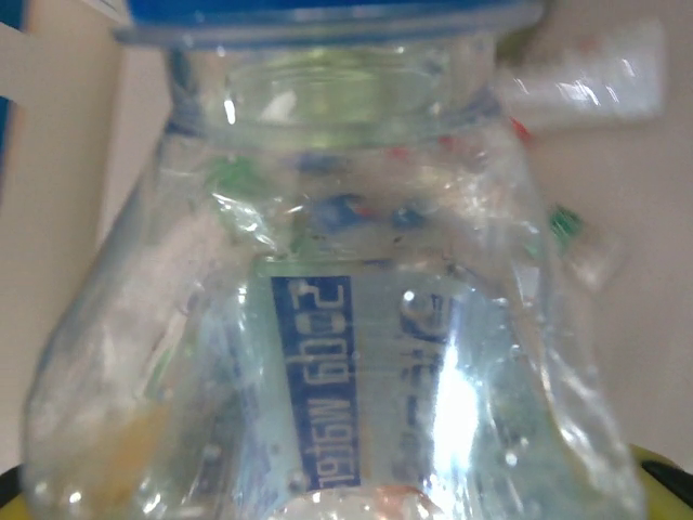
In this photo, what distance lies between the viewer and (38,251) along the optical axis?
68.5 cm

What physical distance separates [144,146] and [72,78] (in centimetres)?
20.6

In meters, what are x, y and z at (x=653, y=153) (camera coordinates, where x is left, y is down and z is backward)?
(-0.214, -0.074, -0.292)

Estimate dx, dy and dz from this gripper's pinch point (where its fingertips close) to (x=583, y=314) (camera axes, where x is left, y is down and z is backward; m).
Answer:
(-0.168, 0.005, -0.206)

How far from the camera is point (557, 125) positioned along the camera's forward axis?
309 mm

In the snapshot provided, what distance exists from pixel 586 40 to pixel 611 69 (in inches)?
3.11

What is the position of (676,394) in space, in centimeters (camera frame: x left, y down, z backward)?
(-21.3, 8.7, -27.1)

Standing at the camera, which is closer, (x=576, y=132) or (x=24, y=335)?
(x=576, y=132)

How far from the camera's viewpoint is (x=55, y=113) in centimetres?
69.7

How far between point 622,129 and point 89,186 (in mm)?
788

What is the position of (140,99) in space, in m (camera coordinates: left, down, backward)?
(0.331, -0.261, -0.684)

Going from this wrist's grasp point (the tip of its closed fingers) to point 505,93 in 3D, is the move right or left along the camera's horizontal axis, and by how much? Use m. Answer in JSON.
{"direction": "right", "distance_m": 0.116}

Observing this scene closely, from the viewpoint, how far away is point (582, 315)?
11.82 inches

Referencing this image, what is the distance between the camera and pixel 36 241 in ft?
2.24

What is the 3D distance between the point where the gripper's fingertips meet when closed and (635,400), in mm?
277

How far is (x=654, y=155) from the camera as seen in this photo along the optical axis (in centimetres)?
29.2

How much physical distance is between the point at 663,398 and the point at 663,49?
23.9 centimetres

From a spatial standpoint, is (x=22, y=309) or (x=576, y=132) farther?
(x=22, y=309)

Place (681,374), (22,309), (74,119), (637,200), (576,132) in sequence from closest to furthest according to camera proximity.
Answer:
(681,374) → (637,200) → (576,132) → (22,309) → (74,119)

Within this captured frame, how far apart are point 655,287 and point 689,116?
0.385 ft

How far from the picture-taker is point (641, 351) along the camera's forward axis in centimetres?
28.3

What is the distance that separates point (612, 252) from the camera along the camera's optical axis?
0.28 m

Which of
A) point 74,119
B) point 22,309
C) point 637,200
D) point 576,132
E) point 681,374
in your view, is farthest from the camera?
point 74,119

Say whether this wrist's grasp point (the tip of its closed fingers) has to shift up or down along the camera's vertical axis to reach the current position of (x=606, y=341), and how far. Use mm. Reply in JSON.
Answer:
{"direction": "down", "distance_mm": 24}

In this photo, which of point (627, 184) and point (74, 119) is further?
point (74, 119)

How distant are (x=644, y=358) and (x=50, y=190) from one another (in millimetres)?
822

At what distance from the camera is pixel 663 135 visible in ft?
0.95
